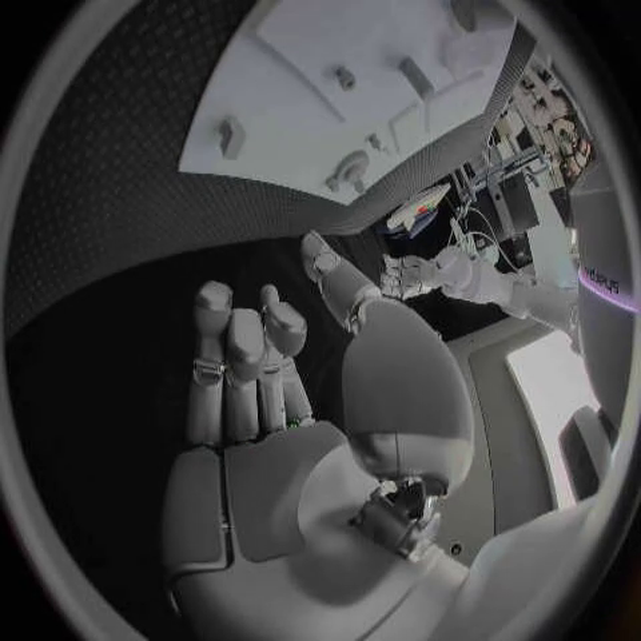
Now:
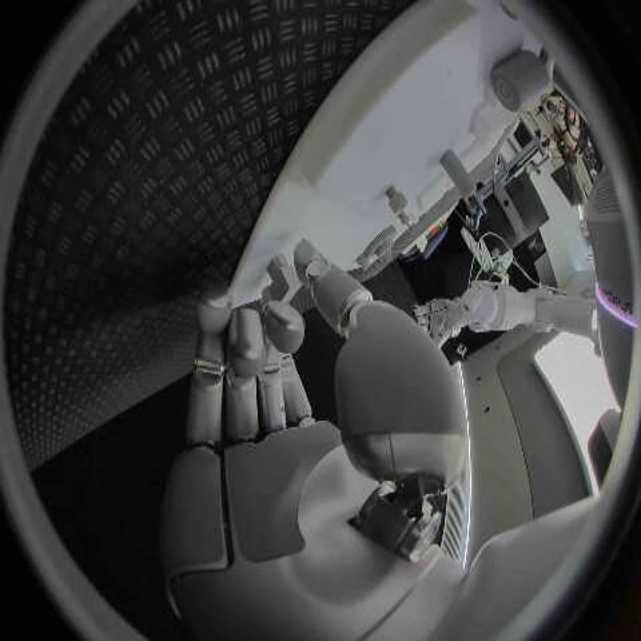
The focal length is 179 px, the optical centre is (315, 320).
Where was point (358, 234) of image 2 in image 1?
[323, 140]
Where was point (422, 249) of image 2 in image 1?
[409, 227]
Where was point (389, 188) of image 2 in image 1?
[340, 73]
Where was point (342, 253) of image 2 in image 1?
[307, 160]
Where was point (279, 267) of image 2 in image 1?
[232, 126]
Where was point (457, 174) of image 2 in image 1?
[415, 79]
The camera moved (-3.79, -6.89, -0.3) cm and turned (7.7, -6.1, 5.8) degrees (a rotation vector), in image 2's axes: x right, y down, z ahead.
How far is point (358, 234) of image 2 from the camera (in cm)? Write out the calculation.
In image 1: (323, 140)
Lens distortion: too large to triangulate
Depth ≈ 20.0 cm
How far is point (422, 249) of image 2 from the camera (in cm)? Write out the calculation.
In image 1: (409, 227)
Lens distortion: too large to triangulate
Depth ≈ 159.3 cm
